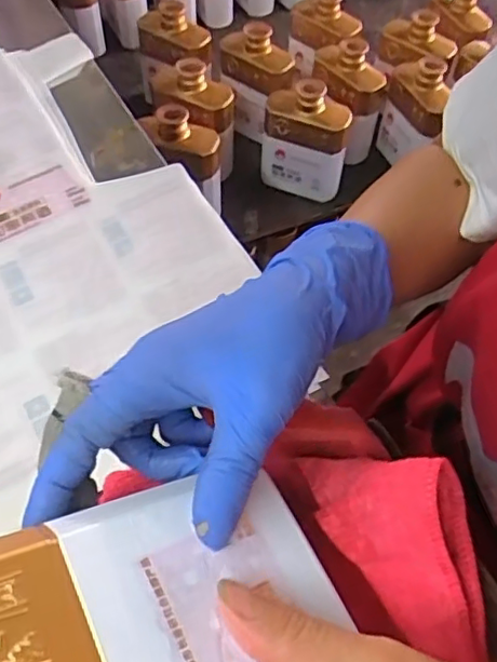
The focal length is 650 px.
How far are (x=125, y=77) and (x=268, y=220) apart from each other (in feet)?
1.259

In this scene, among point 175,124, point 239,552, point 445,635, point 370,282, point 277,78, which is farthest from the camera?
point 277,78

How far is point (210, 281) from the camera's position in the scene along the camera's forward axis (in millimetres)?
428

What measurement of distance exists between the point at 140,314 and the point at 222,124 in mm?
502

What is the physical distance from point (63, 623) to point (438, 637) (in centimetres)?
15.2

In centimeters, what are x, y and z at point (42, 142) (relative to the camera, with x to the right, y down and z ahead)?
(-15.8, -14.5, 49.8)

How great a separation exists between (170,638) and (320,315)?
0.131 metres

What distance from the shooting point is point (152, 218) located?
1.496ft

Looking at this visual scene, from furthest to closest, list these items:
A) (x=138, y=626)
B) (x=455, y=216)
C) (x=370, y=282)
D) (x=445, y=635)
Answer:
(x=455, y=216), (x=370, y=282), (x=445, y=635), (x=138, y=626)

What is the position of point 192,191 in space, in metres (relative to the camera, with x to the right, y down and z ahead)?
(-0.040, -0.100, 0.465)

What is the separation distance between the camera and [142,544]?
22.7 cm

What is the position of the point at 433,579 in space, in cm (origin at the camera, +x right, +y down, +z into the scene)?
(7.6, 10.2, 27.0)

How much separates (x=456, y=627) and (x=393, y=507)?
0.185 ft

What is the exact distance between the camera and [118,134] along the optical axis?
1.647 ft

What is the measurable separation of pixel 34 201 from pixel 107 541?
313 millimetres

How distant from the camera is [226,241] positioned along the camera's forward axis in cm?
43.5

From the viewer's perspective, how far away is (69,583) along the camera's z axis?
20.8 centimetres

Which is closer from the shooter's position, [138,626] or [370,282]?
[138,626]

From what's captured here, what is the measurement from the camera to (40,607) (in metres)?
0.200

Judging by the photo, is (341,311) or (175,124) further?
(175,124)

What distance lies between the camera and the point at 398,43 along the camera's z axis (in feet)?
3.105

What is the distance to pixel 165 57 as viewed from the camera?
923 mm
